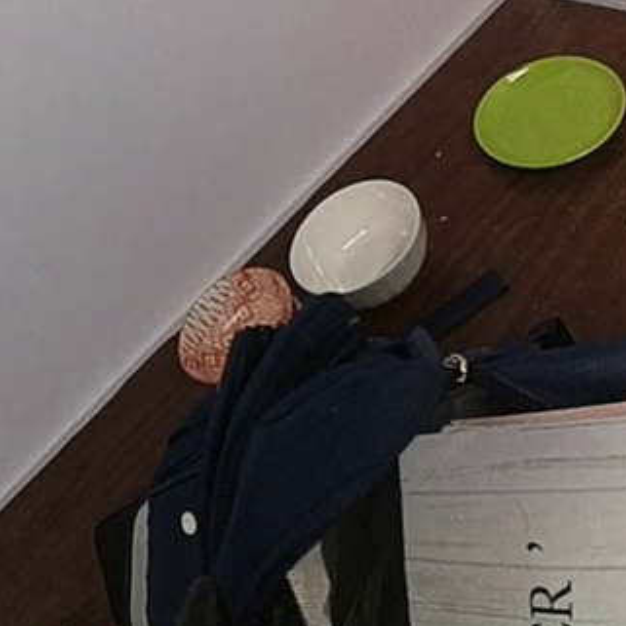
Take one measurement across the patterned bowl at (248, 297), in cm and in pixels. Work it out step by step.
Physical size ≈ 11.8 cm
Edge pixels: (181, 363), (280, 275)
Apparent size = √((280 − 181)² + (363 − 275)²) = 132 px
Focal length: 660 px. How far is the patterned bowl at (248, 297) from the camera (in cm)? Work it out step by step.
Distance from the camera = focal length × physical size ÷ apparent size = 660 × 11.8 ÷ 132 = 59.0 cm
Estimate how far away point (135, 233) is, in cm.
66.1
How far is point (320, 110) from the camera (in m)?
0.70
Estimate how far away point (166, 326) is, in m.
0.72
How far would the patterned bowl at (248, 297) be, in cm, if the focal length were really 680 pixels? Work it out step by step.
Distance from the camera = focal length × physical size ÷ apparent size = 680 × 11.8 ÷ 132 = 60.8 cm
